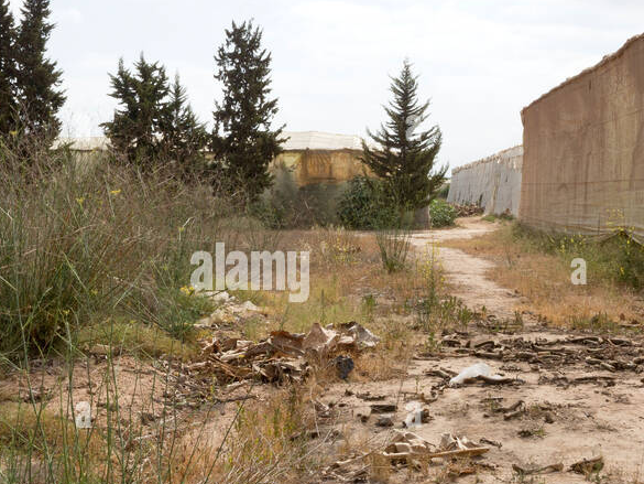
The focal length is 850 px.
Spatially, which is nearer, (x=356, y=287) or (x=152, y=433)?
(x=152, y=433)

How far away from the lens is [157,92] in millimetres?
16710

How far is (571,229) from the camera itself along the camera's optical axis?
15.2 m

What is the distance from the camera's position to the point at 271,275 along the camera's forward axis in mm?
10626

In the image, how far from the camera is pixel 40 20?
19947mm

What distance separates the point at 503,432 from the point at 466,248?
1264cm

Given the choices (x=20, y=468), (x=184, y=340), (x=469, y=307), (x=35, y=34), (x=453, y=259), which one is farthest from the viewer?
(x=35, y=34)

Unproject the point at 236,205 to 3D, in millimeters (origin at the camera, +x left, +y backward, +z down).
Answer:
(1237, -12092, -506)

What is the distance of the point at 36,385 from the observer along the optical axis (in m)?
5.15

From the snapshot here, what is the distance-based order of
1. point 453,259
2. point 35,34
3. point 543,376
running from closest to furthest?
point 543,376, point 453,259, point 35,34

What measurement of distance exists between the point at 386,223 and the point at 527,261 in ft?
7.50

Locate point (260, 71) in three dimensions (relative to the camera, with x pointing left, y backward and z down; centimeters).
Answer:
(176, -2398, -469)

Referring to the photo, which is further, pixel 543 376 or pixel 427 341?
pixel 427 341

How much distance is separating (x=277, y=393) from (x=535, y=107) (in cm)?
1552

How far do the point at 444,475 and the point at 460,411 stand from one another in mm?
1113

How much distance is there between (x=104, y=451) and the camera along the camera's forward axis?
147 inches

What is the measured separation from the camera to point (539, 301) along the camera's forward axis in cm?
878

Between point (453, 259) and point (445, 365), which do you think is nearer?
point (445, 365)

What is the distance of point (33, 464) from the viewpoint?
3378 millimetres

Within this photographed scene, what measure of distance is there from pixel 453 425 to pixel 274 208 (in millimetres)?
12911

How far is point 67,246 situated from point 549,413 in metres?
3.15

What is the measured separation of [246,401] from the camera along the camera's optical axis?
4.85m

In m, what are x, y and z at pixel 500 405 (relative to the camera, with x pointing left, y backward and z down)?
(-1.02, -4.88, 0.94)
